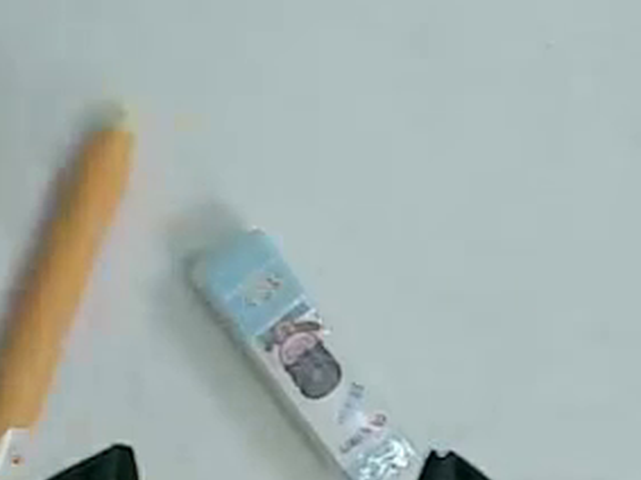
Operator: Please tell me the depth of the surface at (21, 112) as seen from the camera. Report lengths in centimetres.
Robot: Approximately 20.8cm.
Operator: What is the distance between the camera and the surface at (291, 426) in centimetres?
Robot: Approximately 23.2cm.
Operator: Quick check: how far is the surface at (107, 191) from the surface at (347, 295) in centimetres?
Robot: Approximately 5.9cm.
